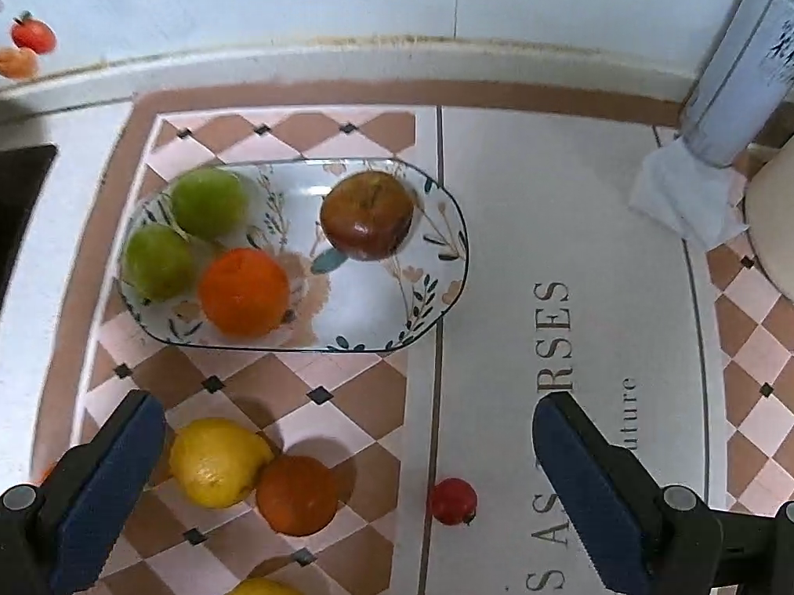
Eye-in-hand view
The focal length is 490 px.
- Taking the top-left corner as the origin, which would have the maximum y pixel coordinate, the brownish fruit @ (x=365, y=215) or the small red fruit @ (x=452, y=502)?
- the small red fruit
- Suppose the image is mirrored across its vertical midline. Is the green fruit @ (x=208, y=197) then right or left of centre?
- right
